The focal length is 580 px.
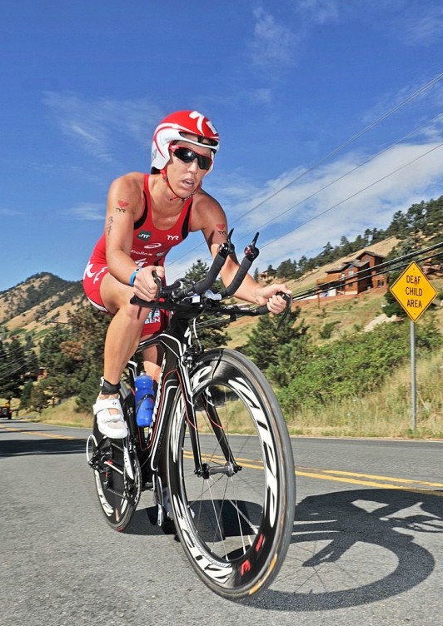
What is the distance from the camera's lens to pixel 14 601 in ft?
8.15

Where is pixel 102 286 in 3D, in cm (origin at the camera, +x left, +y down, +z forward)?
(70, -15, 343)

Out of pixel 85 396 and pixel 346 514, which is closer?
pixel 346 514

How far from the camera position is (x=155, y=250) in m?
3.57

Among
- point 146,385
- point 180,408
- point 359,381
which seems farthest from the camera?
point 359,381

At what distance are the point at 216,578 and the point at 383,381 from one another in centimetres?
1784

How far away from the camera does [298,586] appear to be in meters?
2.44

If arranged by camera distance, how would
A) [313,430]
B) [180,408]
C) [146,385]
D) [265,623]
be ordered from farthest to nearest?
[313,430] > [146,385] > [180,408] > [265,623]

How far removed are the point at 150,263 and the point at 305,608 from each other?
7.28 ft

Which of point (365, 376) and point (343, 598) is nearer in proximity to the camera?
point (343, 598)

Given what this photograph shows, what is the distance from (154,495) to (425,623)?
5.03 feet

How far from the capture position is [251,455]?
8.08 ft

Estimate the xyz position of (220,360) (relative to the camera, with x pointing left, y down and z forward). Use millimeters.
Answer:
(5, 203, 2504)

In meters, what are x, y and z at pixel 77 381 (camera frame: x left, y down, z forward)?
(16.74, 7.96, 67.22)

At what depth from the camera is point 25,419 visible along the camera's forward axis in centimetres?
7029

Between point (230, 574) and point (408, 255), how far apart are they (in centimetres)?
1340

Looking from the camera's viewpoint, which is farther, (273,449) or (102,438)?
(102,438)

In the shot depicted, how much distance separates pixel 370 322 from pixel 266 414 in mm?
72158

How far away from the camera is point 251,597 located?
213 centimetres

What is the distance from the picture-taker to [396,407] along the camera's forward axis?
14885 mm

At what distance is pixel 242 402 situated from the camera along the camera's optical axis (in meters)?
2.35

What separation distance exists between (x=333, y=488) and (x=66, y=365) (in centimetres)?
7583

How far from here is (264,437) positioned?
2.16 metres
